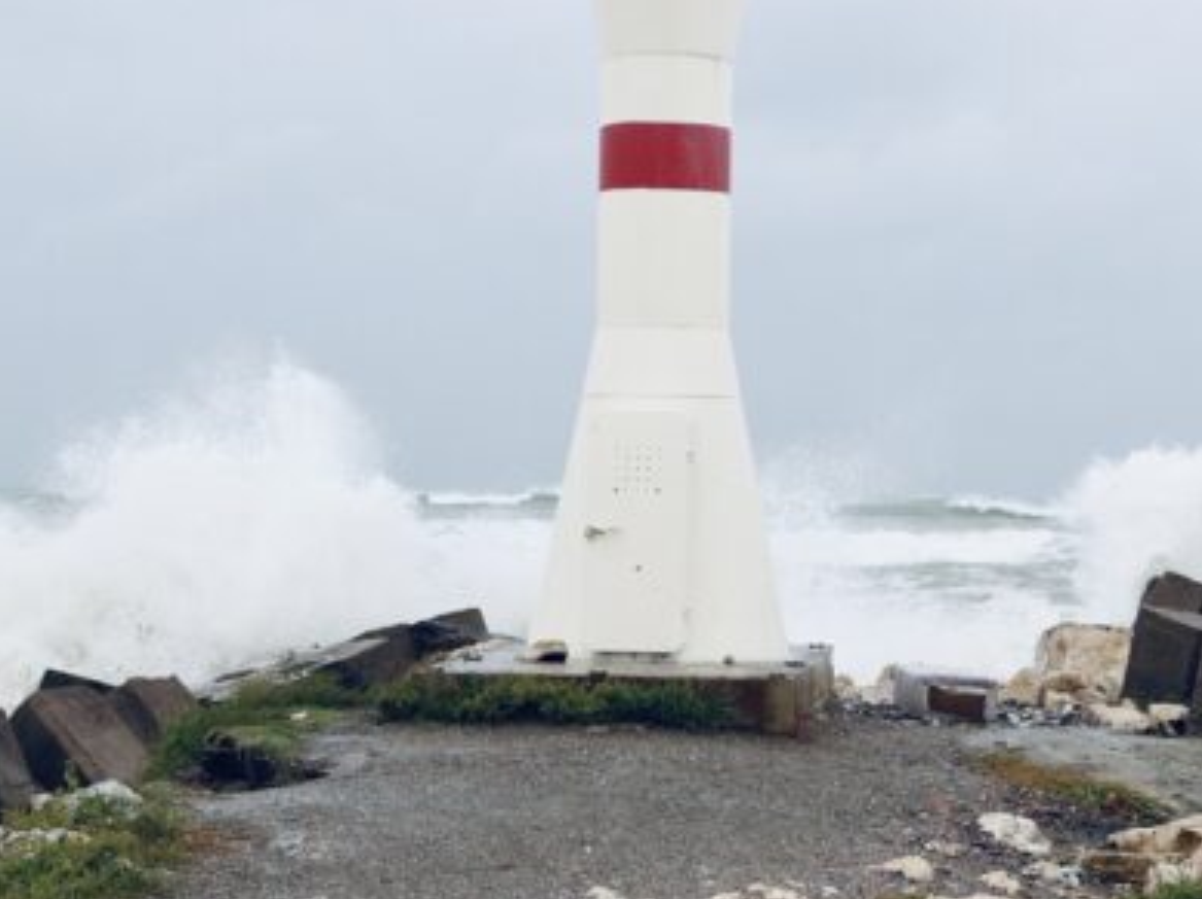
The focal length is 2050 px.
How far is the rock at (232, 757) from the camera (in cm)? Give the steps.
Edges: (194, 760), (280, 760)
True size ~ 40.0 cm
Apparent size = 280 - 194 = 86 px
Depth = focal length * true size / apparent size = 2050 * 40.0 / 86 = 953.5 cm
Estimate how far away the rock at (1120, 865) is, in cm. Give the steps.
Edges: (1080, 863), (1148, 871)
True size ~ 25.5 cm
Apparent size = sqrt((1148 - 1080)**2 + (871 - 863)**2) = 68 px
Depth = focal length * true size / apparent size = 2050 * 25.5 / 68 = 768.8 cm
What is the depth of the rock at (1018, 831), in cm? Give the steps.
Edges: (975, 821), (1052, 845)
True size ~ 32.3 cm
Apparent size = sqrt((1052 - 975)**2 + (845 - 821)**2) = 81 px
Depth = focal length * true size / apparent size = 2050 * 32.3 / 81 = 817.5 cm
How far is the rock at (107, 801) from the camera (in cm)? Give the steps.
Edges: (69, 801), (145, 801)
True size ~ 29.0 cm
Apparent size = 145 - 69 = 76 px
Depth = focal length * true size / apparent size = 2050 * 29.0 / 76 = 782.2 cm
